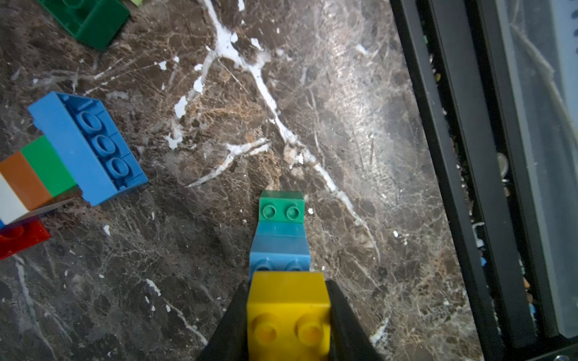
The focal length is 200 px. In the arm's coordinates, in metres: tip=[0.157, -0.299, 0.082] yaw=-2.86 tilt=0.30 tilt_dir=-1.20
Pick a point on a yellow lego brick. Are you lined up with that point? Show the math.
Yellow lego brick: at (287, 301)
Where the gripper would land: (284, 289)
Error right in the image ≈ 0.003 m
Error up in the image ≈ 0.010 m (measured in the arm's xy plane; from this camera angle, the point appears below the landing spot)
Image right, in the arm's axes = (cos(yaw), sin(yaw)) = (cos(-2.86), sin(-2.86)) = (-0.961, -0.278)
Image up, in the arm's axes = (-sin(yaw), cos(yaw)) = (0.278, -0.961)
Move = error right × image right + error up × image up = 0.003 × (-0.961, -0.278) + 0.010 × (0.278, -0.961) = (0.000, -0.010) m
Target = tip + move = (0.157, -0.299) + (0.000, -0.010) = (0.157, -0.309) m
Length of the move = √(0.000² + (-0.010)²) = 0.010 m
Lined up (within 0.02 m)? 0.010 < 0.02, so yes
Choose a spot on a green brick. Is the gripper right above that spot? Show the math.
Green brick: at (281, 205)
Where the gripper would land: (284, 289)
Error right in the image ≈ -0.002 m
Error up in the image ≈ 0.025 m
Image right, in the arm's axes = (cos(yaw), sin(yaw)) = (cos(-2.86), sin(-2.86)) = (-0.961, -0.278)
Image up, in the arm's axes = (-sin(yaw), cos(yaw)) = (0.278, -0.961)
Move = error right × image right + error up × image up = -0.002 × (-0.961, -0.278) + 0.025 × (0.278, -0.961) = (0.009, -0.023) m
Target = tip + move = (0.157, -0.299) + (0.009, -0.023) = (0.166, -0.322) m
Length of the move = √(0.009² + (-0.023)²) = 0.025 m
Lined up (within 0.02 m)? 0.025 ≥ 0.02, so no
